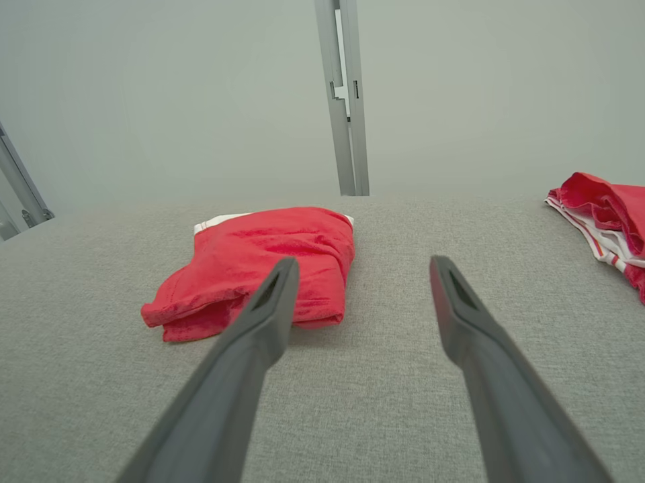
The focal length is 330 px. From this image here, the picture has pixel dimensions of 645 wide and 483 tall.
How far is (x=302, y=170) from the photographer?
0.842 m

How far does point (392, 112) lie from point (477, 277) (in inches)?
20.46

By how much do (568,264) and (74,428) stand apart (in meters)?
0.411

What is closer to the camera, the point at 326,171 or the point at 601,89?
the point at 601,89

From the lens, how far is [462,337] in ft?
0.257

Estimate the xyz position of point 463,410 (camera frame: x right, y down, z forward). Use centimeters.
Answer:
(8.5, 10.2, 19.3)

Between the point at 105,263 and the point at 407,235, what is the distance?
35.3cm

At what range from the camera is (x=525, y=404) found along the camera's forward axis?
0.190 feet

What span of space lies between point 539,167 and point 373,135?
1.202 ft

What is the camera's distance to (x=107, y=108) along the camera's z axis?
89.9 centimetres

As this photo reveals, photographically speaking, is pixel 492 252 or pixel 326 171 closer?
pixel 492 252

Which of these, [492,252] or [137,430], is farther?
[492,252]

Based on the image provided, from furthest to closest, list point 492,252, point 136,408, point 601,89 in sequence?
point 601,89 > point 492,252 > point 136,408

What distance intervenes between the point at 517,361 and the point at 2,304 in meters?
0.494

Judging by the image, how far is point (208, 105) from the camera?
82.0 centimetres

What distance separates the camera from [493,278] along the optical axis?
0.281 m

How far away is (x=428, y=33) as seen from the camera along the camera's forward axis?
611 millimetres

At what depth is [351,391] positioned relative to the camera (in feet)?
0.709

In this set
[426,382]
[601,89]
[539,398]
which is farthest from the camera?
[601,89]

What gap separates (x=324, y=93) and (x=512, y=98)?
39.1cm

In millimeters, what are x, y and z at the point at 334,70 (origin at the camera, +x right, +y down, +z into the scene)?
(28, -363, 701)

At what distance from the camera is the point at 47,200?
1.136 m

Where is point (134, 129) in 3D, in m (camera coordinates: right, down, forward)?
(-0.494, -0.295, 0.910)
